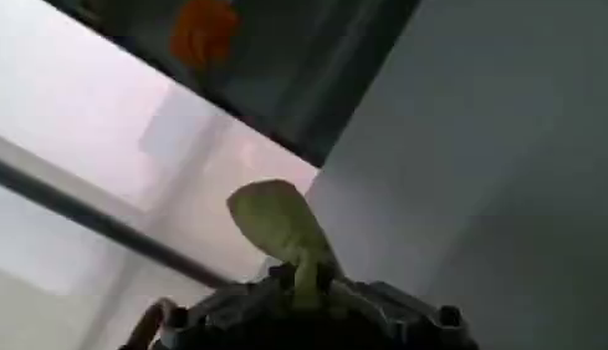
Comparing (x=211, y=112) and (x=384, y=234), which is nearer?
(x=384, y=234)

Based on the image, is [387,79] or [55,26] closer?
[387,79]

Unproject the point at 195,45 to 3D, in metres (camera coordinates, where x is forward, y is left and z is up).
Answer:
(1.056, 0.286, 0.340)

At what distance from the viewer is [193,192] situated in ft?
5.716

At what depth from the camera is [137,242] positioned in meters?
1.724

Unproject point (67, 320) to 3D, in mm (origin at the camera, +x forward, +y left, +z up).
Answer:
(1746, 1049, -645)

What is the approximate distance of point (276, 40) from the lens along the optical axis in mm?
1472

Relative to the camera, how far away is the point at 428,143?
435 millimetres

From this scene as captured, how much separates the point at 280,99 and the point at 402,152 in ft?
3.569

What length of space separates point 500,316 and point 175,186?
5.253 feet

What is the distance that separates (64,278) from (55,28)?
1034 millimetres

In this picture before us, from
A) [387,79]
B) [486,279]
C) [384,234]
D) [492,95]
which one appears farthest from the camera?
[387,79]

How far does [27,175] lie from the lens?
1580mm

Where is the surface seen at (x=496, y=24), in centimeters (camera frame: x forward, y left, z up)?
(43.6, -19.9, 15.6)

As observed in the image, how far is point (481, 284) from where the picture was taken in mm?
289

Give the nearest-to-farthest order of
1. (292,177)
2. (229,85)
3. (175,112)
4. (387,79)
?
(387,79)
(229,85)
(175,112)
(292,177)

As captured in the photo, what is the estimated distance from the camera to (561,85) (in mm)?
319

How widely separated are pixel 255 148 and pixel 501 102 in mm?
1438

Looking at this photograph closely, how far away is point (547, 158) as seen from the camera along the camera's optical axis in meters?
0.296

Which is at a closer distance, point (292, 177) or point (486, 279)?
point (486, 279)

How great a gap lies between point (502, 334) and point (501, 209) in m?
0.090

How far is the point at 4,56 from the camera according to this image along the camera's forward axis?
1.467 metres

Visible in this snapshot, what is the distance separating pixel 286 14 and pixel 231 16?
0.446m
